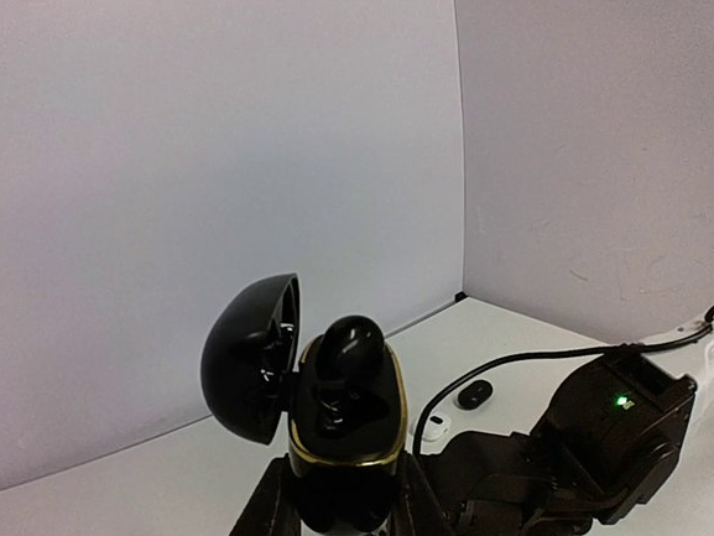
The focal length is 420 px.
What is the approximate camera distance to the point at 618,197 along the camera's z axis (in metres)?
0.695

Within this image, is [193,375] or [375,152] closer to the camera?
[193,375]

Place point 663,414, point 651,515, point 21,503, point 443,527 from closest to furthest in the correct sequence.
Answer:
point 443,527 < point 663,414 < point 651,515 < point 21,503

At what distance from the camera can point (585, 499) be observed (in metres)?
0.175

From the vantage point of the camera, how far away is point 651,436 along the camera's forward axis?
168mm

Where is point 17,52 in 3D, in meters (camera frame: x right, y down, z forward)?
(-0.409, -0.260, 0.347)

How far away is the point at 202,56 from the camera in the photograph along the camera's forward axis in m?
0.509

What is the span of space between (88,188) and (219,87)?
0.231 m

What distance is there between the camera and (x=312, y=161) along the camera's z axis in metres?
0.674

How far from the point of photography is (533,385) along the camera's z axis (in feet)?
2.143

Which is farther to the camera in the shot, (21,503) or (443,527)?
(21,503)

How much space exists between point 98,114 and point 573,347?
88.9cm

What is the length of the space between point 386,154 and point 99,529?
0.771 m

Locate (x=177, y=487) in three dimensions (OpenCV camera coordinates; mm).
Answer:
(-237, 295, 477)

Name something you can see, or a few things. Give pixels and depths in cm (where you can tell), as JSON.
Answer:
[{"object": "black cable", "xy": [512, 359]}, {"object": "white earbud", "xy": [438, 426], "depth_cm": 55.9}, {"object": "white table", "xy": [131, 490], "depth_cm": 45.9}, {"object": "charging case", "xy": [343, 431], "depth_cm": 7.5}]

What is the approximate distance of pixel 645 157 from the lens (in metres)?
0.631

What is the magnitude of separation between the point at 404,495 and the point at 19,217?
54.8 centimetres

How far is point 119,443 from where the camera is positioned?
551mm
